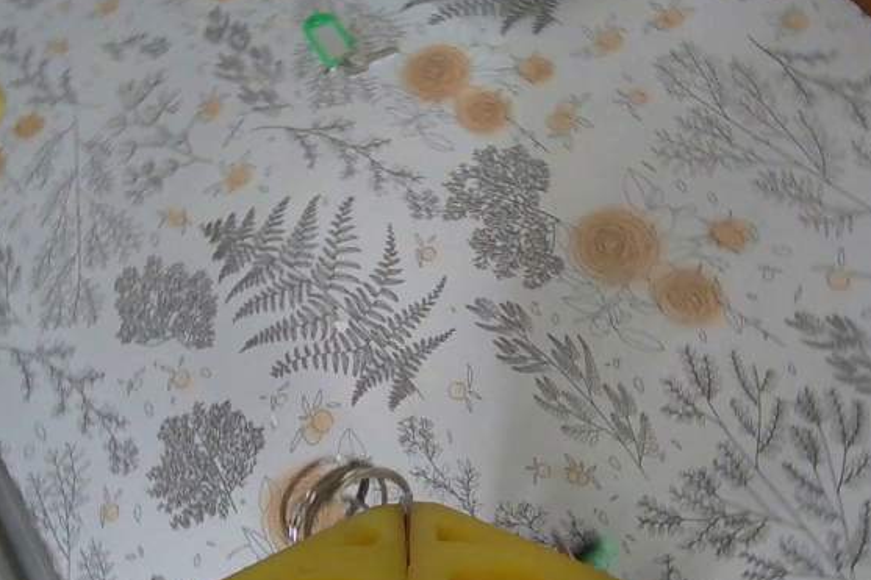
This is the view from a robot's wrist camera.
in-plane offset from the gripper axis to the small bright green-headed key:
Left 1.6 in / up 2.4 in.
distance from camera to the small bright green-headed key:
14.9 in.
